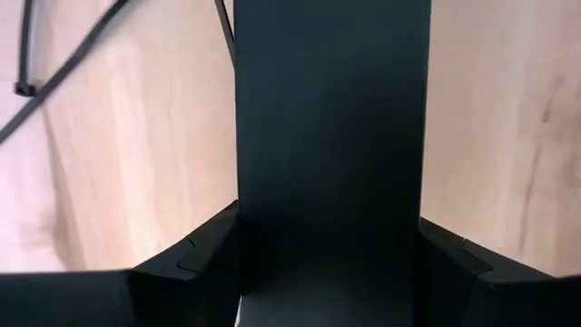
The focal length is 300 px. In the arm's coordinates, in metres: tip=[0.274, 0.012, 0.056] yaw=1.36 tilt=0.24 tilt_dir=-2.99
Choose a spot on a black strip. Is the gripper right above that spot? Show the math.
Black strip: pixel (77, 55)
Going straight down, the gripper lands at: (319, 217)
Error right in the picture ~ -0.139 m
Error up in the picture ~ 0.076 m
Picture right, in the arm's axes = (cos(yaw), sin(yaw)) = (cos(1.36), sin(1.36)) = (0.209, 0.978)
Picture up, in the arm's axes = (-sin(yaw), cos(yaw)) = (-0.978, 0.209)
Move = error right * picture right + error up * picture up = -0.139 * (0.209, 0.978) + 0.076 * (-0.978, 0.209) = (-0.103, -0.120) m
Goal = tip + move = (0.274, 0.012) + (-0.103, -0.120) = (0.171, -0.108) m
Distance to move = sqrt((-0.103)**2 + (-0.120)**2) = 0.158 m
Lined up (within 0.02 m)? 0.158 >= 0.02, so no
